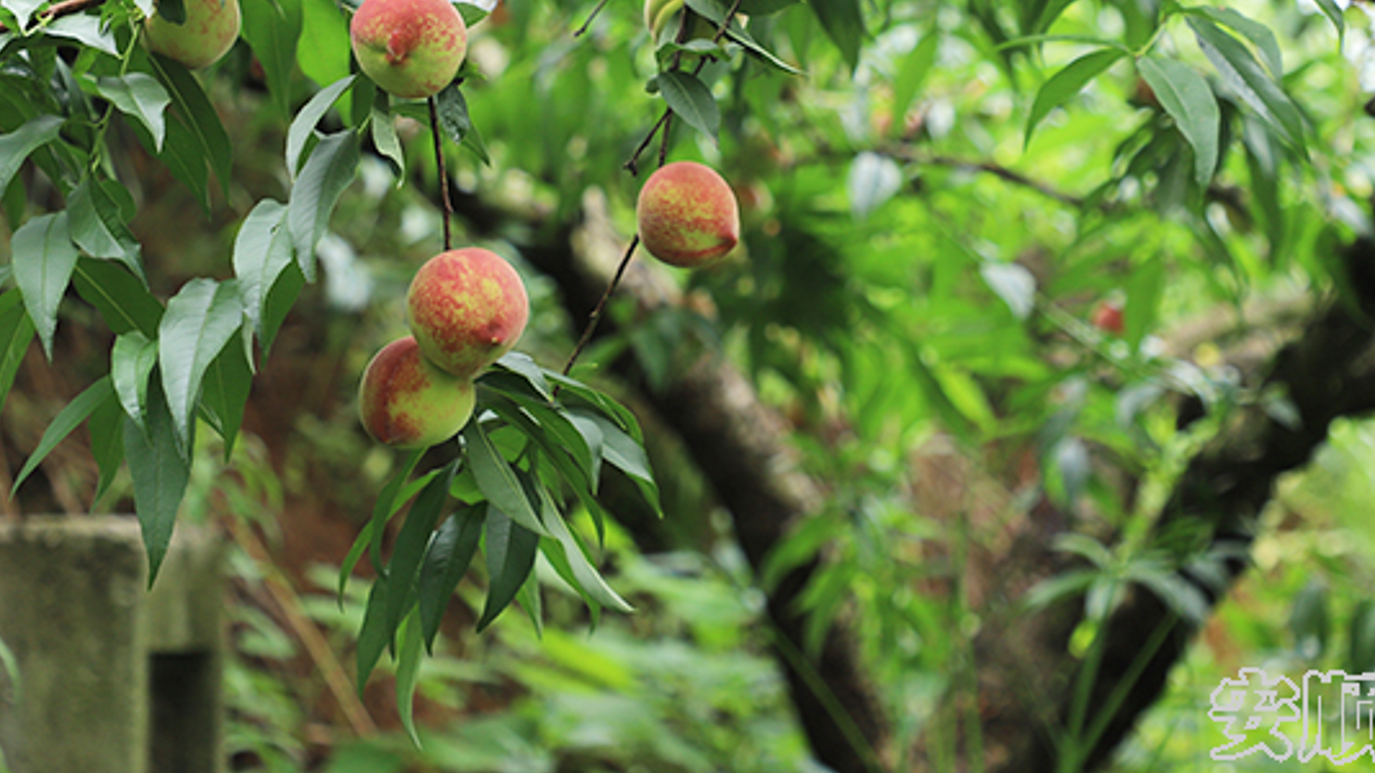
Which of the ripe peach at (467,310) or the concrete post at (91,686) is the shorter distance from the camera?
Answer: the ripe peach
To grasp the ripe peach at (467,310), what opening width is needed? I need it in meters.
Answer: 0.052 m
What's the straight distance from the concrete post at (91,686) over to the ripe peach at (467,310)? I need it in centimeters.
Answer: 70.2 cm
